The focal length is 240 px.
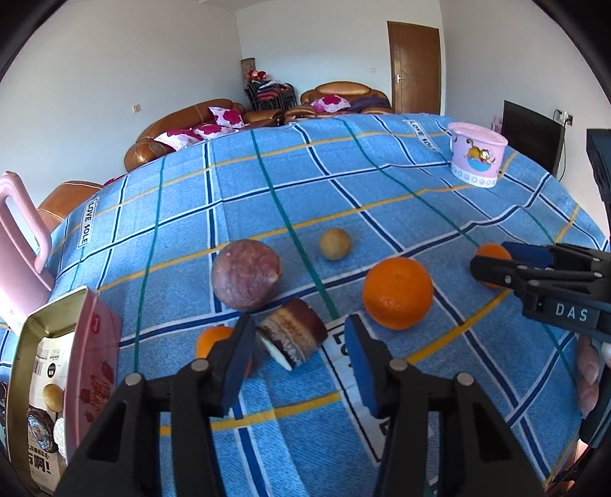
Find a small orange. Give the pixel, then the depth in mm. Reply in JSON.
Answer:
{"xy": [206, 339], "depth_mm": 119}

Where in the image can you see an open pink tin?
[42, 379]

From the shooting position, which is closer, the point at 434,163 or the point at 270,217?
the point at 270,217

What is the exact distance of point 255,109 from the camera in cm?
321.8

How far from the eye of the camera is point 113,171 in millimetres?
1680

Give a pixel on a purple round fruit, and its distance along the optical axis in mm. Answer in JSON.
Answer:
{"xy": [246, 279], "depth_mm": 140}

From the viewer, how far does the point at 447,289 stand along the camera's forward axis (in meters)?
0.153

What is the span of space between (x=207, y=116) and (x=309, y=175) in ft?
9.527

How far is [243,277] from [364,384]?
93 mm

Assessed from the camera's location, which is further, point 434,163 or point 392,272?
point 434,163

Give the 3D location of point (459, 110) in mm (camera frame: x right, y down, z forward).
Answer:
(2559, -2405, 2457)

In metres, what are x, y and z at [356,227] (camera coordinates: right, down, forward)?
(0.056, -0.033, 0.219)

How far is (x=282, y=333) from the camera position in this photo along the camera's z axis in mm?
116

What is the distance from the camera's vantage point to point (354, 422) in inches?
4.00

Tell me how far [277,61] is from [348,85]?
1389 millimetres

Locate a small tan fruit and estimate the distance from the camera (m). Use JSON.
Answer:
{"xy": [335, 245], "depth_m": 0.180}

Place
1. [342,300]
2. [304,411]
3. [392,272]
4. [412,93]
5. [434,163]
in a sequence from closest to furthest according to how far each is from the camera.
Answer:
[304,411] < [392,272] < [342,300] < [434,163] < [412,93]

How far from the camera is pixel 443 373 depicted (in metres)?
0.111

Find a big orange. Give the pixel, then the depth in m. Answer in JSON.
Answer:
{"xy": [397, 293], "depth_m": 0.126}

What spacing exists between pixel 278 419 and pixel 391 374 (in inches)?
2.89

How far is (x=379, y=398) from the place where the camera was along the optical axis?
6.3 centimetres

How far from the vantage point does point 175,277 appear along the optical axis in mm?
194
